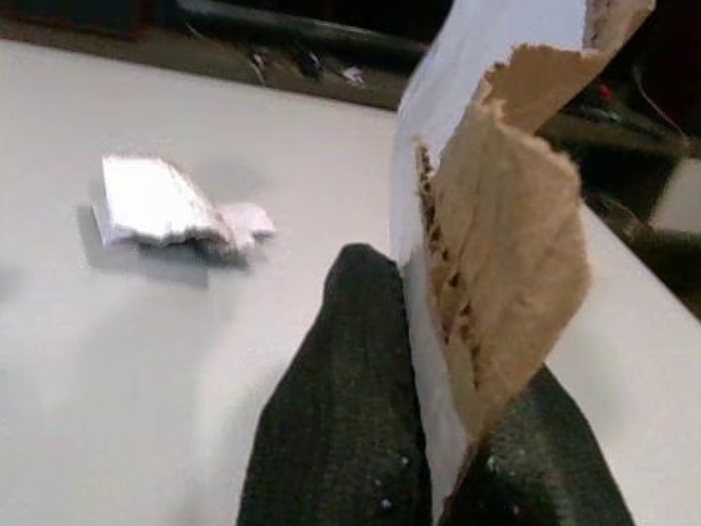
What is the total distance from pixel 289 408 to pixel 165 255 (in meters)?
0.264

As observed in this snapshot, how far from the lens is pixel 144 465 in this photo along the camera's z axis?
0.664 feet

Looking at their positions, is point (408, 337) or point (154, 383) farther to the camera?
point (154, 383)

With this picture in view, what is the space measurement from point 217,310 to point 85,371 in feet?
0.217

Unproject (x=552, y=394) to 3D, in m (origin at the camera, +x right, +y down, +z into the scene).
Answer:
(0.023, 0.015, 0.066)

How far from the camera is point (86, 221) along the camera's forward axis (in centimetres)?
32.2

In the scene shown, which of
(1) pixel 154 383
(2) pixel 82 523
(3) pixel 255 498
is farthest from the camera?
(1) pixel 154 383

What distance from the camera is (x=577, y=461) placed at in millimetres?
63

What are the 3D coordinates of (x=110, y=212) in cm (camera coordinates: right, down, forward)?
(-12.9, -2.7, 31.5)

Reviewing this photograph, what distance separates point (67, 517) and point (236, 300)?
127mm

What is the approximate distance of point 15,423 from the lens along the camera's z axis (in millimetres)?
207

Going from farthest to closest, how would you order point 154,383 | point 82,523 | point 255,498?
point 154,383 > point 82,523 > point 255,498

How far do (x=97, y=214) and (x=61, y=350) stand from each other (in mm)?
114

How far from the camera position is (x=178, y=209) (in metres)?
0.313

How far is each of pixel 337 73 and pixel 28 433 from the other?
38.59 inches

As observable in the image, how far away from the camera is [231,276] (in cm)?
30.7

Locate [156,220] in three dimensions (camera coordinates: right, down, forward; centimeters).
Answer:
(-10.3, -2.3, 31.1)

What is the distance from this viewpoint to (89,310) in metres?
0.263

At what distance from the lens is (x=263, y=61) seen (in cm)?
105.1

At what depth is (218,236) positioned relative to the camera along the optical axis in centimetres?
31.8

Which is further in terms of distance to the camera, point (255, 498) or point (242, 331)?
point (242, 331)

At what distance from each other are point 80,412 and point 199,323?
6.8cm
